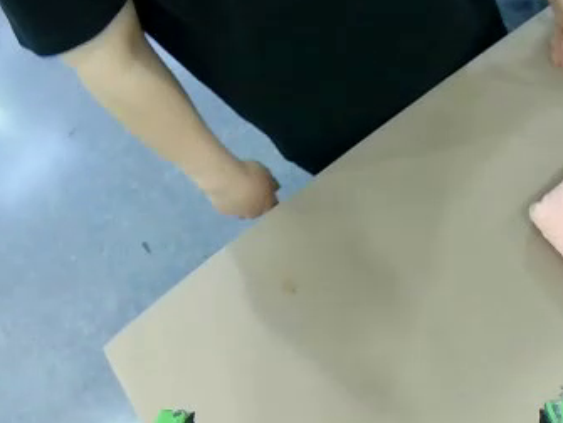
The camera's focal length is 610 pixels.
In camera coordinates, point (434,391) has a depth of 0.64 m.
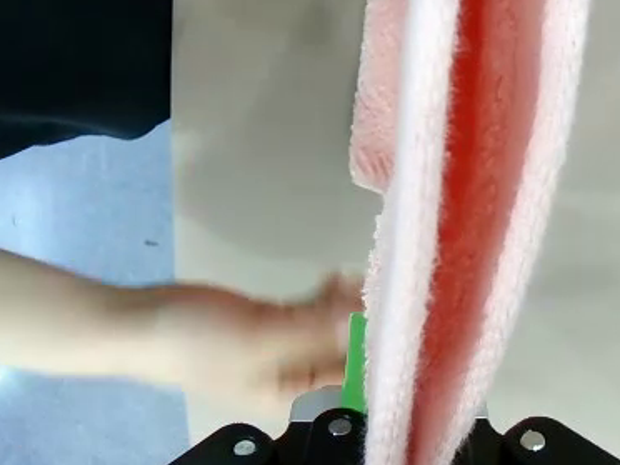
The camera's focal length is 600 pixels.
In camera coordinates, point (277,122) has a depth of 0.53 m.
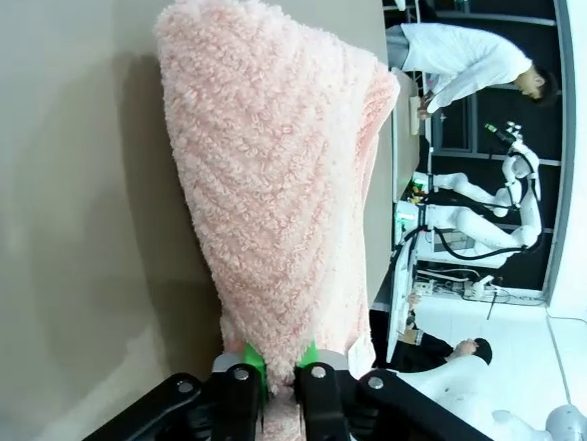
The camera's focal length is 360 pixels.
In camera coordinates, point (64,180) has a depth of 0.10 m.
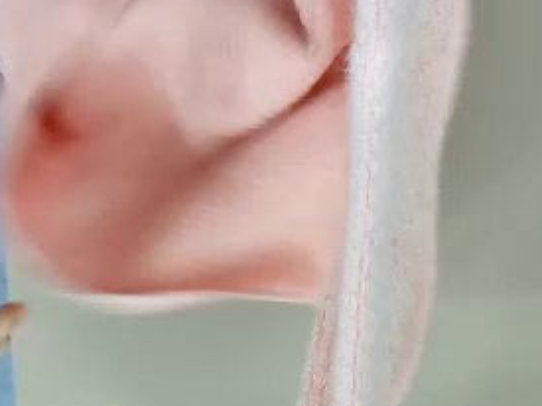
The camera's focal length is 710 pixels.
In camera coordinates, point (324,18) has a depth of 0.41 m.
